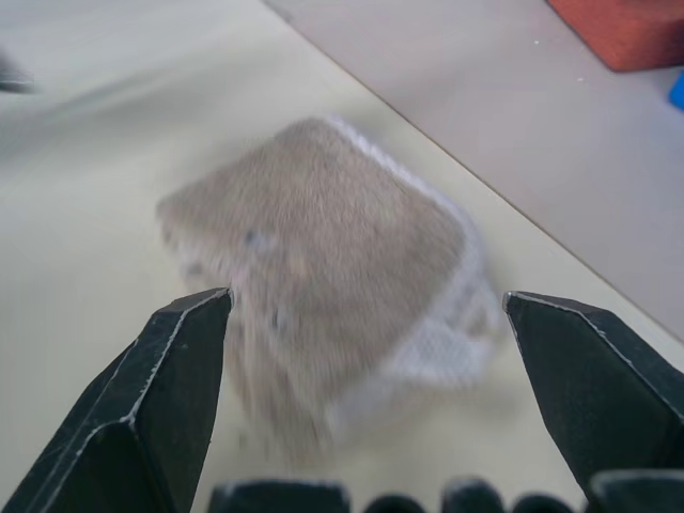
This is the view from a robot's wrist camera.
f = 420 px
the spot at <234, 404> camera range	181 mm
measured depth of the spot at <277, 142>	267 mm
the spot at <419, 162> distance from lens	266 mm
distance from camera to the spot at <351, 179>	253 mm
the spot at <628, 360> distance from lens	65 mm
